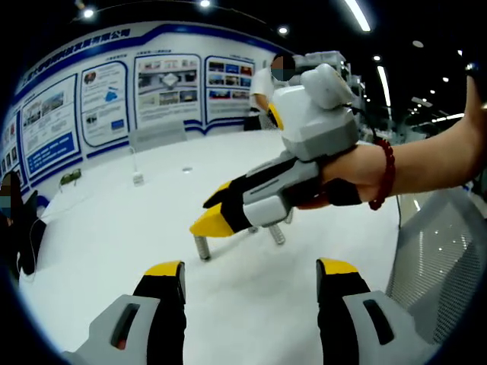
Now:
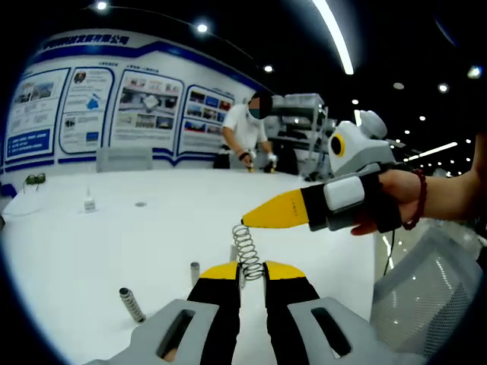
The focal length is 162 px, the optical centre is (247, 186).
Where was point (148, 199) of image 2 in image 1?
[192, 164]
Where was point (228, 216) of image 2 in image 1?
hidden
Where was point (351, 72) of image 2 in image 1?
[368, 29]
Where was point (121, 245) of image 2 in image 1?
[177, 204]
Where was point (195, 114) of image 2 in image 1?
[217, 83]
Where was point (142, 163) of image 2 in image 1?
[176, 136]
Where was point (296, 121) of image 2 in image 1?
hidden
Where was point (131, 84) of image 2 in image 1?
[145, 68]
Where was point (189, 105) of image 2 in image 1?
[209, 75]
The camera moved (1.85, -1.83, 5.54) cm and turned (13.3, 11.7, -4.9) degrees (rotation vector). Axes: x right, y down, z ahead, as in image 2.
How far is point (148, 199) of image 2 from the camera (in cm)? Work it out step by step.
Match in image 1: (192, 164)
Lens distortion: too large to triangulate
Depth ≈ 47.0 cm
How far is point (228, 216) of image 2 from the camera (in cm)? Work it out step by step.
Match in image 1: hidden, so can't triangulate
Depth ≈ 46.4 cm
